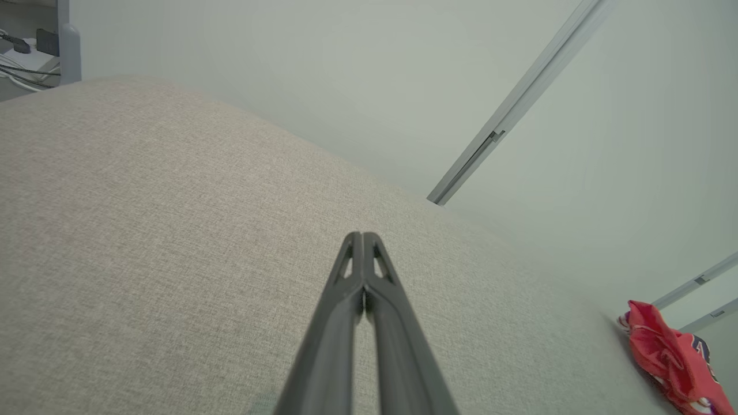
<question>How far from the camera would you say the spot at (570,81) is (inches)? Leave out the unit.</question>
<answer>25.7</answer>
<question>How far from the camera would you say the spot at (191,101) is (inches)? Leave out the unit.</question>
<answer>14.9</answer>
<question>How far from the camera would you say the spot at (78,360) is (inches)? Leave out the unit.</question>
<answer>5.4</answer>
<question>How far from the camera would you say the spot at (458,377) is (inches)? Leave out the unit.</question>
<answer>9.6</answer>
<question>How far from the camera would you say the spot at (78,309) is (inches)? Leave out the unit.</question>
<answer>5.9</answer>
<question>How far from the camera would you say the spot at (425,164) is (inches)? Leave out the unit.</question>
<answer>30.9</answer>
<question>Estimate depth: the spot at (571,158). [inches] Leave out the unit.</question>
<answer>29.9</answer>
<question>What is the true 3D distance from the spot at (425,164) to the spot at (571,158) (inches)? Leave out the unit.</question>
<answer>15.8</answer>
